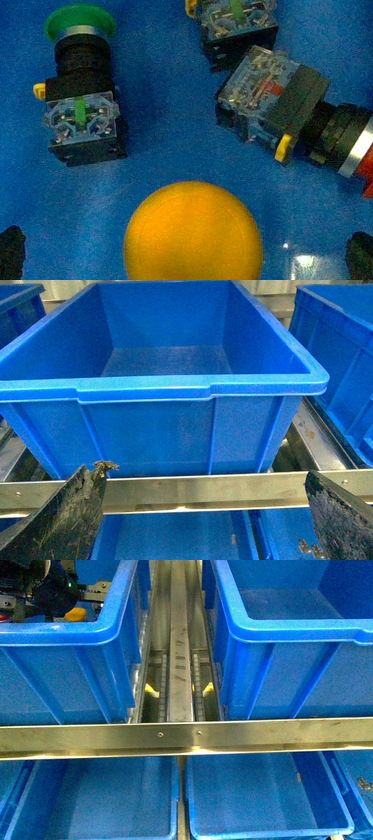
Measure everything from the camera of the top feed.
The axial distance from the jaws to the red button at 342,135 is 6cm.
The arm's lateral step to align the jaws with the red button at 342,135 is 7cm to the right.
